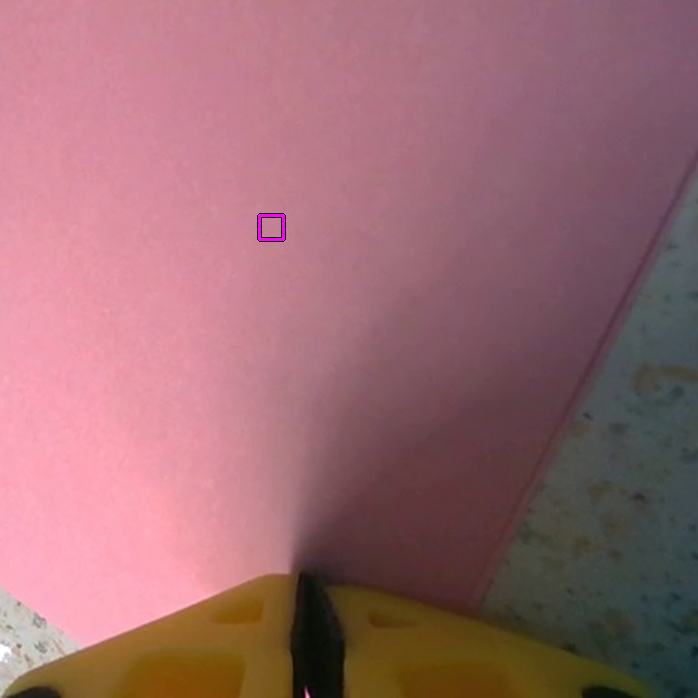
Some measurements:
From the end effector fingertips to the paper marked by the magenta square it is 5cm.
